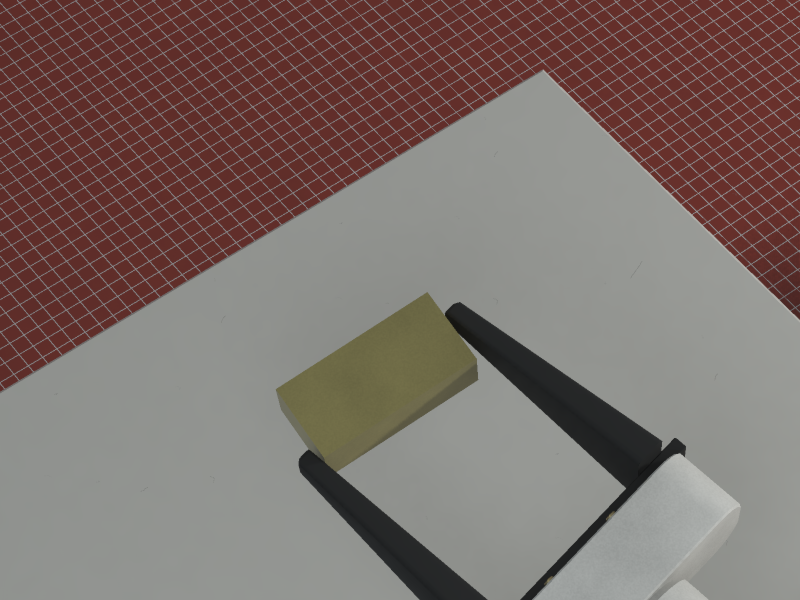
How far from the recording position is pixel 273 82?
8.153 feet

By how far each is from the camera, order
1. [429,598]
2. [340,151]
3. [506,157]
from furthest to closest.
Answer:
[340,151]
[506,157]
[429,598]

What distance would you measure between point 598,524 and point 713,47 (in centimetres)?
151.1

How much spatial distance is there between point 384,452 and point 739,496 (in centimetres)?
15.7

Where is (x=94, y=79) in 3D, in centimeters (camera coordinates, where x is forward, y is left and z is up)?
(248.4, 27.1, 19.6)

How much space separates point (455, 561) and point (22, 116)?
1328mm

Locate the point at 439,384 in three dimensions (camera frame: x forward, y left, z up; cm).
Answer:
(107.4, -1.5, -3.2)

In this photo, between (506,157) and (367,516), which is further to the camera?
(506,157)

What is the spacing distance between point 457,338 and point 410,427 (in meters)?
0.175

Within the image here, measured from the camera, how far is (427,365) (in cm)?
107.6

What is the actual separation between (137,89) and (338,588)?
4.366ft

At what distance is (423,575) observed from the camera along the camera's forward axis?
40.90 inches

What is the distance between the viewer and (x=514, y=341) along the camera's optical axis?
1079mm

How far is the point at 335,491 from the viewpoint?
106.1cm

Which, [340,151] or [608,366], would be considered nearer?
[608,366]

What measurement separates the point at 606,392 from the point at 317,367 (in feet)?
0.727

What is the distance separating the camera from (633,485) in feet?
3.470

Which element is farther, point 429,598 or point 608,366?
point 608,366

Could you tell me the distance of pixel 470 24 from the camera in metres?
2.528

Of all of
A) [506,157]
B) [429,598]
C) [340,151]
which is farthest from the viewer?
[340,151]

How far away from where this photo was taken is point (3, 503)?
4.008ft

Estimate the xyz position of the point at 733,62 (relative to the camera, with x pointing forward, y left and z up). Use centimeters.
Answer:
(250.7, -29.9, 21.3)

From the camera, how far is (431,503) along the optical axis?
4.020 ft
